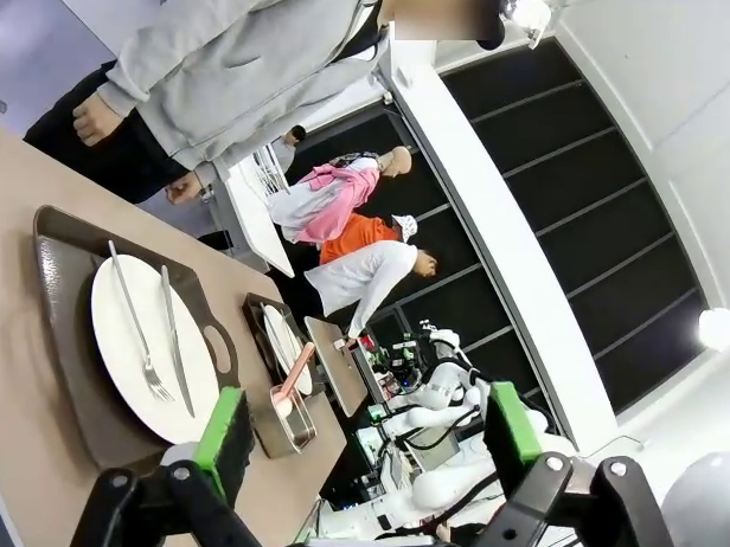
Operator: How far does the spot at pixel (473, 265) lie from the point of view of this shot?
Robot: About 484.5cm.
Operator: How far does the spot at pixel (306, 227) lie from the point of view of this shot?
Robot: About 239.2cm.
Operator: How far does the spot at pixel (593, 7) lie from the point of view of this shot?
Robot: About 396.5cm.
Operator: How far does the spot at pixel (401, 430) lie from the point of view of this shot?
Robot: About 216.9cm.
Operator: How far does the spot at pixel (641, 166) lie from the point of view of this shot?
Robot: About 463.8cm.
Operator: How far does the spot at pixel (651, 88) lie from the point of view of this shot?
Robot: About 382.1cm.
